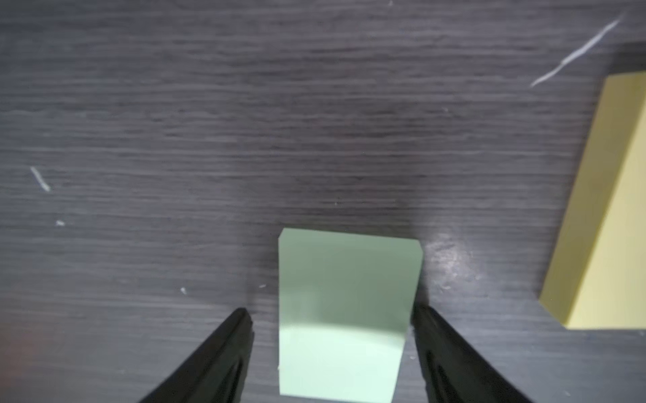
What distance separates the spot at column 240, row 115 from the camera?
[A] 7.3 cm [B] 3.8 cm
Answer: A
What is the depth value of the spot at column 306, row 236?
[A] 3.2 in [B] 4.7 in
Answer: A
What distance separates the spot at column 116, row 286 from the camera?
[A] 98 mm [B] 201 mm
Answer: A
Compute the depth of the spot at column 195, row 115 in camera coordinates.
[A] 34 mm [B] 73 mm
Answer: B
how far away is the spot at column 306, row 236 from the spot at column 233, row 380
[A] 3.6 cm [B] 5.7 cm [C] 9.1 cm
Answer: B
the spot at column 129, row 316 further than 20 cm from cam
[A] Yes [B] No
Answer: B
